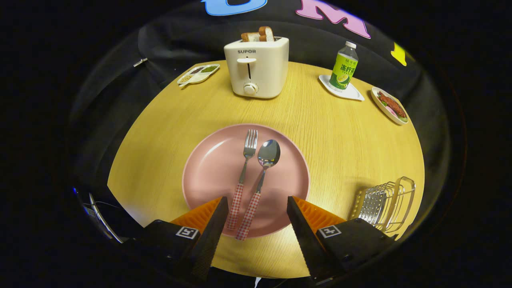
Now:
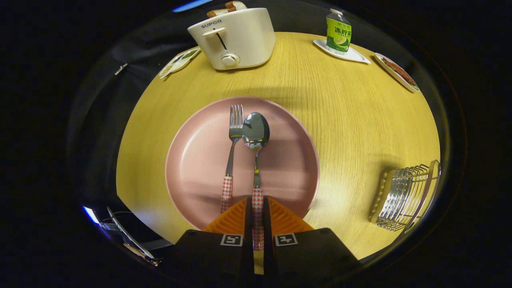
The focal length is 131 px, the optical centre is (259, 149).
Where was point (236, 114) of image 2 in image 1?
[251, 137]
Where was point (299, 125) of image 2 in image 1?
[299, 151]
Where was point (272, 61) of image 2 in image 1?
[282, 95]
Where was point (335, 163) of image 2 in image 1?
[319, 181]
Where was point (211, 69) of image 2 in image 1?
[230, 91]
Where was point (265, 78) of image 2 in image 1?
[274, 110]
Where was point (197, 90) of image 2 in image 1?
[215, 109]
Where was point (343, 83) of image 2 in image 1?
[335, 121]
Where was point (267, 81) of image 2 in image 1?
[275, 113]
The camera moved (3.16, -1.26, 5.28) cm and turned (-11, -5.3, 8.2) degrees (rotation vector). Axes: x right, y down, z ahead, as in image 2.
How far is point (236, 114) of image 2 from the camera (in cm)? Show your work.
Same point in image 1: (251, 137)
Lens distortion: too large to triangulate
Estimated depth ~ 17.6 cm
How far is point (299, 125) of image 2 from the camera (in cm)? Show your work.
Same point in image 1: (299, 151)
Lens distortion: too large to triangulate
Estimated depth ~ 14.4 cm
